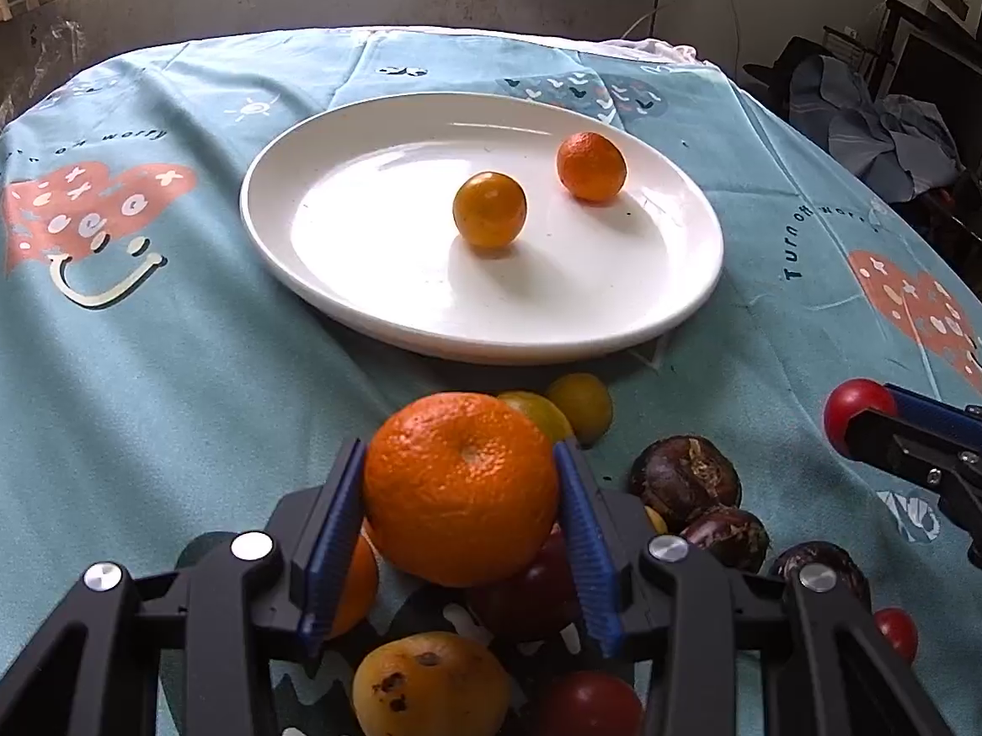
(1) relative to the big mandarin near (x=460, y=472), is the red tomato near (x=858, y=396) left or right in the picture?
(1) left
(2) right
Solution: (2)
(2) Which way, closer to the camera or farther from it, must the yellow-green fruit near (x=582, y=396) be carried to arrive at the white plate near (x=348, y=202)?
(1) farther
(2) closer
Solution: (1)
(3) Horizontal direction for moving the red tomato near (x=858, y=396) to the white plate near (x=348, y=202)? (left/right)
(1) left
(2) right
Solution: (1)
